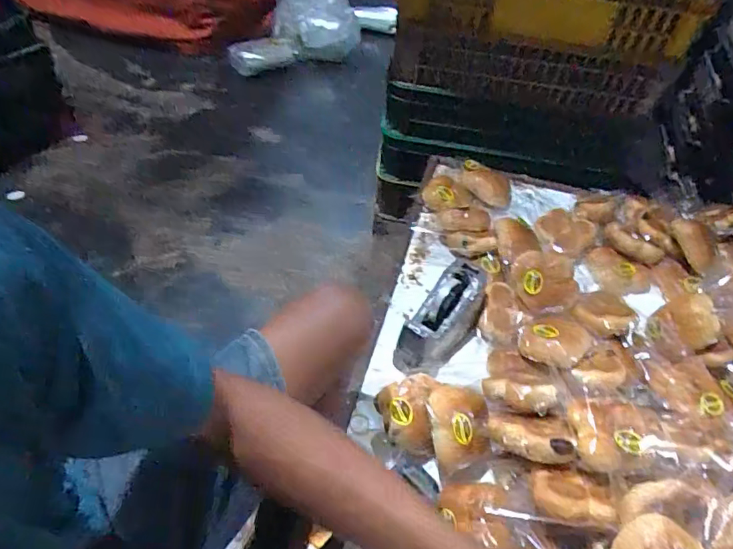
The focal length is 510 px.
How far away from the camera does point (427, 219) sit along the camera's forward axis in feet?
3.593

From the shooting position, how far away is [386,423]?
0.720 m

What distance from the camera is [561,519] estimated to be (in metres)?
0.594

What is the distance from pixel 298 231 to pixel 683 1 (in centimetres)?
96.5

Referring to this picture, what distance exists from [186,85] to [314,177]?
618 mm

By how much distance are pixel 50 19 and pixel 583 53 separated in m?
1.727

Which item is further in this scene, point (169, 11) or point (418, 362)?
point (169, 11)

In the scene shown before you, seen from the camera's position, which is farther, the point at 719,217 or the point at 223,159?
the point at 223,159

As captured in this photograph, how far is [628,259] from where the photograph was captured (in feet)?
3.273

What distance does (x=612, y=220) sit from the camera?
1025mm

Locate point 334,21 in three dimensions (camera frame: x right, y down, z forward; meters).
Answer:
(-0.118, -0.931, 1.859)

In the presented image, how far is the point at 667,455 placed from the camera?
0.591 meters

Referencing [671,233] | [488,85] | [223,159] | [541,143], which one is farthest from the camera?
[223,159]

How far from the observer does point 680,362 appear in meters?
0.846

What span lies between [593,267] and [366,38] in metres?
1.612

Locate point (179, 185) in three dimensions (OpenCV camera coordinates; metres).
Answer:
(-0.546, -0.262, 1.493)

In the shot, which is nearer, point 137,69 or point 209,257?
point 209,257

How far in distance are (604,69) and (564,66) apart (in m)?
0.082

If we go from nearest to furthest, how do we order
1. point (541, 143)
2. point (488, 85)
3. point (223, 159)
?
point (488, 85), point (541, 143), point (223, 159)

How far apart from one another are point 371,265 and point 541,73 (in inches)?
22.59

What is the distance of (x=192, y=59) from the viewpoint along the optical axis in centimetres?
192.0

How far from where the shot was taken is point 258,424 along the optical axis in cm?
42.0

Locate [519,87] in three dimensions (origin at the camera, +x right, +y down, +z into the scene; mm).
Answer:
(336, -410, 1101)
